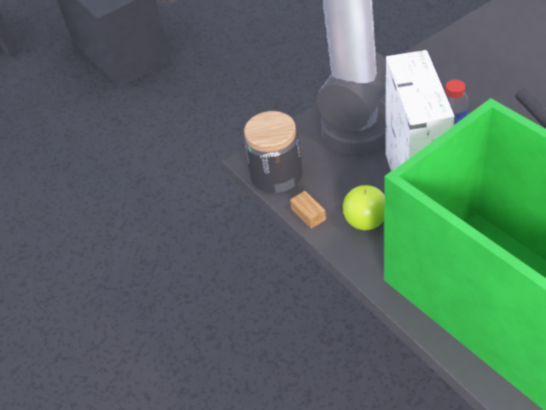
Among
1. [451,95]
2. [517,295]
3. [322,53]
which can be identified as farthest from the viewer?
[322,53]

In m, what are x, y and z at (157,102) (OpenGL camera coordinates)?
(-0.377, 0.332, -2.445)

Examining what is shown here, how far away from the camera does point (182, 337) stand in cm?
184.0

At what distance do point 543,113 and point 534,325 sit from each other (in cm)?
40.1

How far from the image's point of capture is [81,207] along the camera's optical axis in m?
2.17

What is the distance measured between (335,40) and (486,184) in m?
0.31

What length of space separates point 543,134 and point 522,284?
22.6 centimetres

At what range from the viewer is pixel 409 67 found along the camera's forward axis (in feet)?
3.58

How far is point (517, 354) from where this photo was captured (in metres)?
0.92

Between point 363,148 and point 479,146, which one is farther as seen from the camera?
point 363,148

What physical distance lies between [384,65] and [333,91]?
102 millimetres

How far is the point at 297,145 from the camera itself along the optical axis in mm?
1184

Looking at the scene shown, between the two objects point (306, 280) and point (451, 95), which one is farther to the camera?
point (306, 280)

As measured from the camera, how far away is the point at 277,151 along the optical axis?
1.16m

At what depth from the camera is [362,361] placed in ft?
5.72

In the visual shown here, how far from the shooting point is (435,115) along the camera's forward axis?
101.7cm

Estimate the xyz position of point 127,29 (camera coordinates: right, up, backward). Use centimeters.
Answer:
(-46.5, 56.1, -239.8)

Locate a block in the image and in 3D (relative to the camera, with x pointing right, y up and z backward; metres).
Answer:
[308, 209], at (0.055, -0.007, -1.170)
